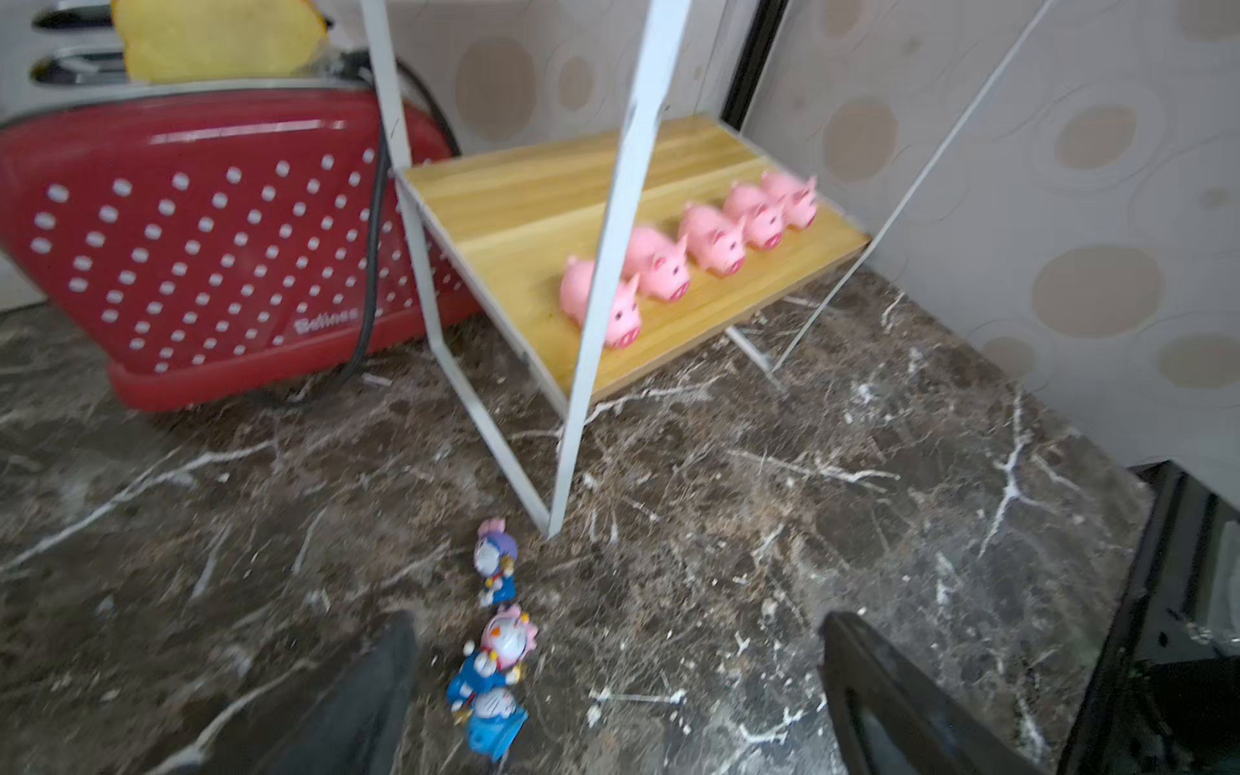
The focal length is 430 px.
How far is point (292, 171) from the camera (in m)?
0.259
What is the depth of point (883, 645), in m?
0.080
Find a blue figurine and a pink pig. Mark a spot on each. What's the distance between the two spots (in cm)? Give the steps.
Blue figurine: pixel (497, 719), depth ≈ 23.9 cm
Pink pig: pixel (717, 237), depth ≈ 26.0 cm
Offset in the image plane ≈ 28.5 cm
Depth offset = 26.0 - 23.9 = 2.1 cm
Straight-line distance = sqrt(offset in the image plane^2 + depth offset^2) = sqrt(28.5^2 + 2.1^2) = 28.6 cm
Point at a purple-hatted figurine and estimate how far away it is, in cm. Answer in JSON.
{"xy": [497, 544], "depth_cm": 29.0}
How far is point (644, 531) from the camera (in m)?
0.344
